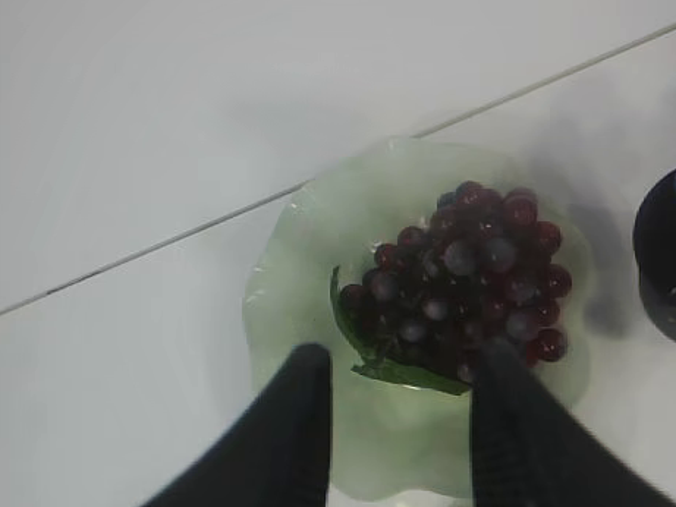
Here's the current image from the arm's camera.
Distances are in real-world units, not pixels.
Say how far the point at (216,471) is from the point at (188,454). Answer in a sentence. It comes to 468 mm.
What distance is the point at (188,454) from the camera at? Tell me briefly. About 528 mm from the camera.
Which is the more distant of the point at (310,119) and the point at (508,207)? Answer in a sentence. The point at (310,119) is further.
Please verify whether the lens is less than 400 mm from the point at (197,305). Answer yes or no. no
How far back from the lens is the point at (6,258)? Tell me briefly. Maybe 644 mm.
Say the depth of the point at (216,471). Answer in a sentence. It's 83 mm away.
